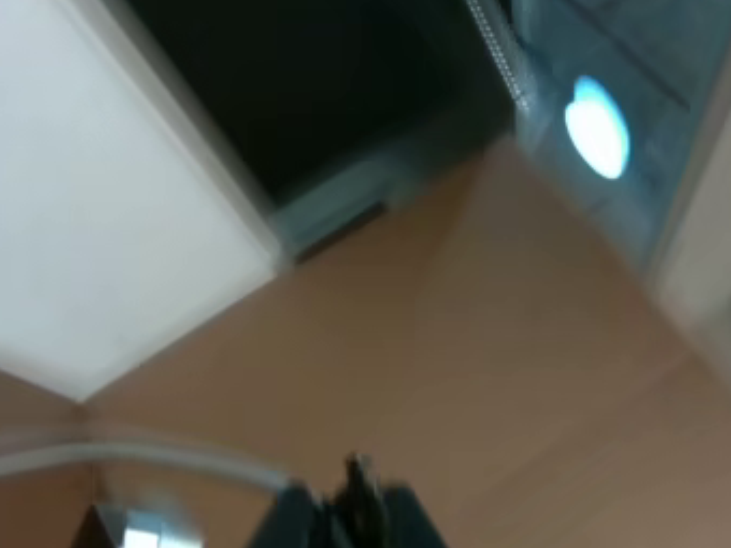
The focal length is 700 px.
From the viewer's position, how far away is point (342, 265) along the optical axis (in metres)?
1.030

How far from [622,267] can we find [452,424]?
309 millimetres

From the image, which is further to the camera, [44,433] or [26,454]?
[44,433]

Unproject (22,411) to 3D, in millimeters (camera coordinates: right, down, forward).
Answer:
(-421, 169, 844)

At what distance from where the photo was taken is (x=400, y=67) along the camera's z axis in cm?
122.0

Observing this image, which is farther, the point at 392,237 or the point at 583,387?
the point at 392,237

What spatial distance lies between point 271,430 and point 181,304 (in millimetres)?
219

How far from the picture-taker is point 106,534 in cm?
18.8

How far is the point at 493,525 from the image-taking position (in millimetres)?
845

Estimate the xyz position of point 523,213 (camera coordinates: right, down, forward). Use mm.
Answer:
(224, -86, 1000)

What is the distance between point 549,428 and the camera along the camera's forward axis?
2.873 ft

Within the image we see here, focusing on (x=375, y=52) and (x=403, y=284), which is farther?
(x=375, y=52)

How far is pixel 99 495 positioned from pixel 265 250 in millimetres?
393

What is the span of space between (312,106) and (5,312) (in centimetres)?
57.6

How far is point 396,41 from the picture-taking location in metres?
1.195

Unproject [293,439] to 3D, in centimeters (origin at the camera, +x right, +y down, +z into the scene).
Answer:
(-9.7, 22.3, 93.9)

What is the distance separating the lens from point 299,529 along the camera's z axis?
7.7 cm

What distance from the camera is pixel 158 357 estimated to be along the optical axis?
1.039 m

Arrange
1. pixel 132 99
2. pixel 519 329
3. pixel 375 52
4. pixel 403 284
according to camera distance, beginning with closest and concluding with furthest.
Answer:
pixel 132 99, pixel 519 329, pixel 403 284, pixel 375 52

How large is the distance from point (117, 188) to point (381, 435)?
451 millimetres

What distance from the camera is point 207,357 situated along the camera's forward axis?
1.019 metres

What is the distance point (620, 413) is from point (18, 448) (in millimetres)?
718

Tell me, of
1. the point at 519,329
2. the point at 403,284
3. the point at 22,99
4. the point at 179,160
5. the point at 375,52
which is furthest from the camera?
the point at 375,52
